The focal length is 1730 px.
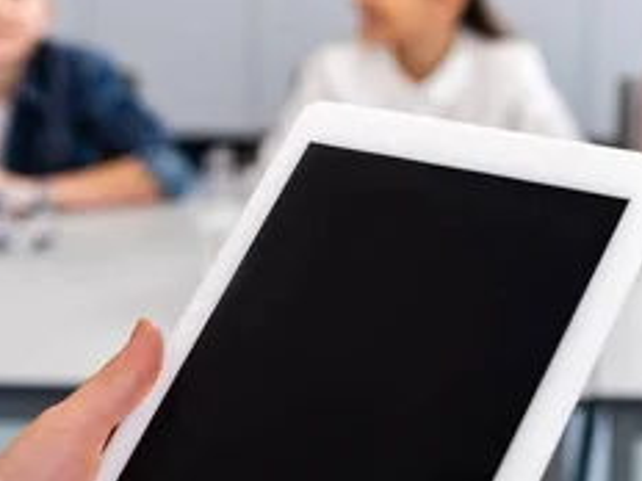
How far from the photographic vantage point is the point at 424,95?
2.97 m

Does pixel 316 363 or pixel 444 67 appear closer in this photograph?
pixel 316 363

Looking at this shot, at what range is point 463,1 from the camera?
10.1 ft

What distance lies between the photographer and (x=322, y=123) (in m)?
0.79

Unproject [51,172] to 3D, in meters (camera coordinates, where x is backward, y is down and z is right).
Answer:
(-2.82, -0.11, -0.43)

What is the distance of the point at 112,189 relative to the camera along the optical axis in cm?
263

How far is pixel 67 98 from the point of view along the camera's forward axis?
2842 millimetres

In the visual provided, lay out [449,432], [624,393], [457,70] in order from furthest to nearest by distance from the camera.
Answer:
[457,70], [624,393], [449,432]

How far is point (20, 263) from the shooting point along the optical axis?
2283 millimetres

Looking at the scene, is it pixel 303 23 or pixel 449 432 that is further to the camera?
pixel 303 23

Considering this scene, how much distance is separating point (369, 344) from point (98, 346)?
3.96 feet

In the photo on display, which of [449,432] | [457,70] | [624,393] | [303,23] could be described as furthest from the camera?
[303,23]

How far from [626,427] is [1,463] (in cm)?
110

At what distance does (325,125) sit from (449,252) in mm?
99

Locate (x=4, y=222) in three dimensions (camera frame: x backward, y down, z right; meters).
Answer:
(-2.38, -0.02, -0.43)

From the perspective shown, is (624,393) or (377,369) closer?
(377,369)

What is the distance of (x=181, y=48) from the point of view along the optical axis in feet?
17.5

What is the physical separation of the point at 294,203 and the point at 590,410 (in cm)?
104

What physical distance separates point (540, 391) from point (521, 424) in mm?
15

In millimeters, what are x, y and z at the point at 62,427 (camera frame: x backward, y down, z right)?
(-811, 87, -120)

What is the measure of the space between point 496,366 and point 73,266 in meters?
1.62

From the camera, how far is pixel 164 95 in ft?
17.6

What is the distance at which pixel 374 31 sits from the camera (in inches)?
121
